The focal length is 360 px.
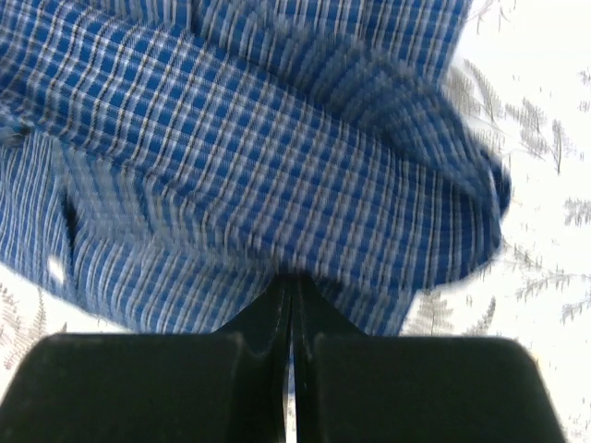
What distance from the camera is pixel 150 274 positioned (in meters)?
0.15

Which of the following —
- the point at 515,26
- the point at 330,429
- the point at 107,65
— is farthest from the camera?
the point at 515,26

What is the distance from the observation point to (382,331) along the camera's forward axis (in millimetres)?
137

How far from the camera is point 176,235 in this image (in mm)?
136

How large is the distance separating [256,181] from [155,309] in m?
0.07

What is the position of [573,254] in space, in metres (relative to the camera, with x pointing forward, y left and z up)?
(0.168, -0.130, -0.013)

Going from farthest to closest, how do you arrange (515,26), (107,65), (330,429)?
(515,26) → (107,65) → (330,429)

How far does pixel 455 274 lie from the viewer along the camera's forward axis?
4.99 inches

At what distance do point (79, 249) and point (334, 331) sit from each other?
12.4 cm

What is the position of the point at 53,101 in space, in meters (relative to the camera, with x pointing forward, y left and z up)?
(0.122, 0.082, 0.042)

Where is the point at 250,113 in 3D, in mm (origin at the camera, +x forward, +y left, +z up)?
(124, 15, 38)

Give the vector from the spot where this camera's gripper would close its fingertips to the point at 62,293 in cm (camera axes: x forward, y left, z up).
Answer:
(1.2, 10.3, -1.1)

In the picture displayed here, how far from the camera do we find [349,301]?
13.1 cm

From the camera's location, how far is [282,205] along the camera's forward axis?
0.410ft

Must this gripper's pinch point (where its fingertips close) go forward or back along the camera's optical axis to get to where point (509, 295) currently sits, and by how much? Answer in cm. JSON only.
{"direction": "forward", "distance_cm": 3.3}

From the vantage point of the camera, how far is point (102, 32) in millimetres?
121

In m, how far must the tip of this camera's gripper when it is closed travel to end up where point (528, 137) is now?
0.12

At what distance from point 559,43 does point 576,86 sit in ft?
0.06

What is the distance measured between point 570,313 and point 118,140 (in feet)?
0.71

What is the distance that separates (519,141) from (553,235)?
49 millimetres

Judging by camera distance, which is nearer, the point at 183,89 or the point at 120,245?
the point at 183,89

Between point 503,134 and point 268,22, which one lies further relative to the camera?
point 503,134

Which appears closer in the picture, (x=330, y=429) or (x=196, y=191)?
(x=330, y=429)

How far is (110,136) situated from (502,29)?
0.15m

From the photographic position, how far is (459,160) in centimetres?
12.4

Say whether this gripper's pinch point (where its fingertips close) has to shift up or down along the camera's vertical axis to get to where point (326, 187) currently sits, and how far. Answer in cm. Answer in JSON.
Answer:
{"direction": "up", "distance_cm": 3.2}

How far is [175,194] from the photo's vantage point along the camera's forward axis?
4.91 inches
